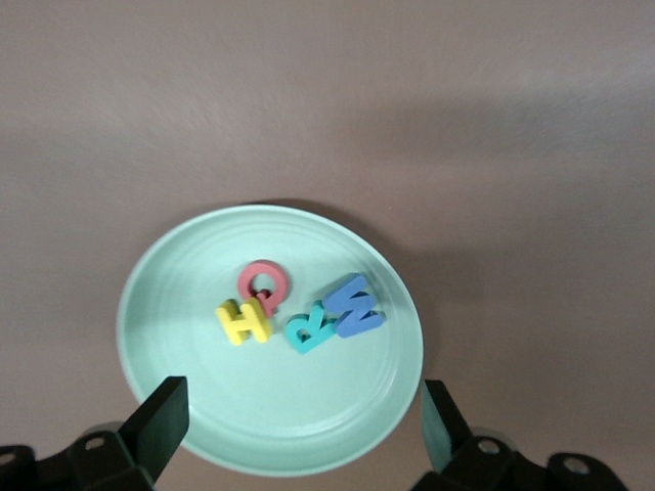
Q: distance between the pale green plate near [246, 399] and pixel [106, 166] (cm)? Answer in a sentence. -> I'd say 18.9 cm.
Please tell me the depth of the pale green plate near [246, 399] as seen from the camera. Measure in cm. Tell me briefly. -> About 29.5 cm.
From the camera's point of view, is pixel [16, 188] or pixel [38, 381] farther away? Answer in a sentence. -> Pixel [38, 381] is further.
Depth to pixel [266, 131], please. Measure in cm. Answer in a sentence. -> It's about 24.4 cm away.
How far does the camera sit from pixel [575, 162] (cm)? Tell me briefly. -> Somewhere near 24.1 cm.
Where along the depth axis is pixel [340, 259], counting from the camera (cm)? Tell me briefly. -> 25.5 cm from the camera.
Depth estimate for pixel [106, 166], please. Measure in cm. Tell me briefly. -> 25.4 cm, roughly.
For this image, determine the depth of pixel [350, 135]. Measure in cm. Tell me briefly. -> Maybe 24.2 cm.
